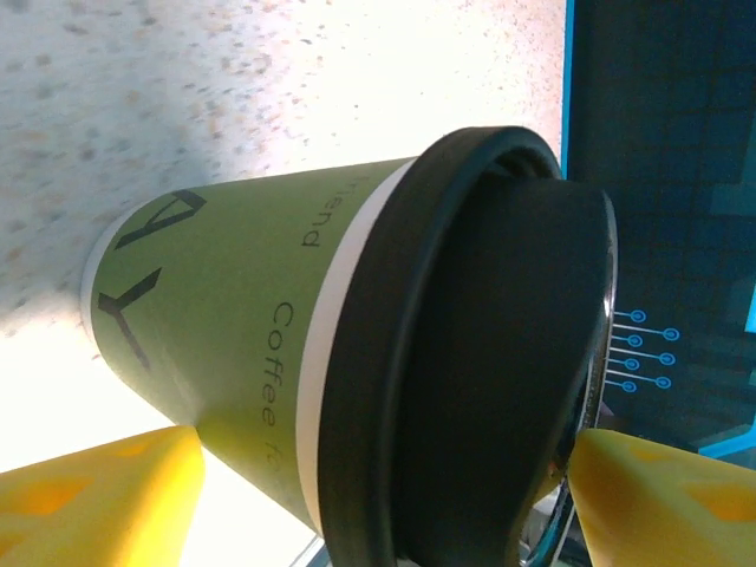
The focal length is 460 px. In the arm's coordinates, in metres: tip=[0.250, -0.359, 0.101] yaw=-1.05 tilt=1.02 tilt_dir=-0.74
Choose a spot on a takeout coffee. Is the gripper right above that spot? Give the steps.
Takeout coffee: at (272, 354)
Going straight down, the gripper lands at: (142, 360)
Offset right in the picture ≈ -0.024 m, ignoring height (the point only appears right of the landing spot because of the viewpoint)
Offset up in the picture ≈ 0.027 m
Picture right, in the arm's axes = (cos(yaw), sin(yaw)) = (cos(-1.05), sin(-1.05)) = (0.498, -0.867)
Picture up, in the arm's axes = (-sin(yaw), cos(yaw)) = (0.867, 0.498)
Move = offset right × picture right + offset up × picture up = -0.024 × (0.498, -0.867) + 0.027 × (0.867, 0.498) = (0.011, 0.034) m
Goal = tip + move = (0.250, -0.359) + (0.011, 0.034) = (0.261, -0.325) m
Length of the move = √(0.011² + 0.034²) = 0.036 m
Lined up (within 0.02 m)? 0.036 ≥ 0.02, so no
